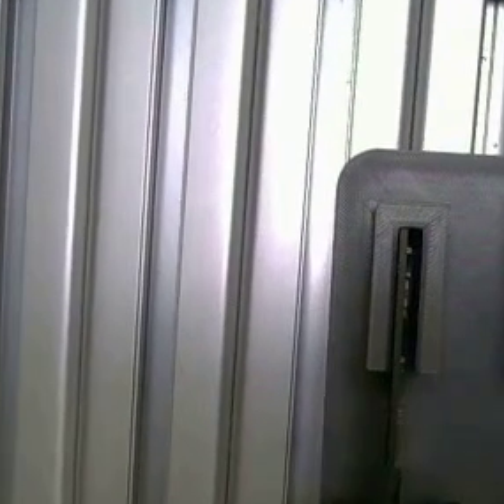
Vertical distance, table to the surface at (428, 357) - 31 mm
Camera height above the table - 175 mm
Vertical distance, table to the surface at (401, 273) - 32 mm
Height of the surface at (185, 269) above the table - 0 mm
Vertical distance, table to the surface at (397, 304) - 31 mm
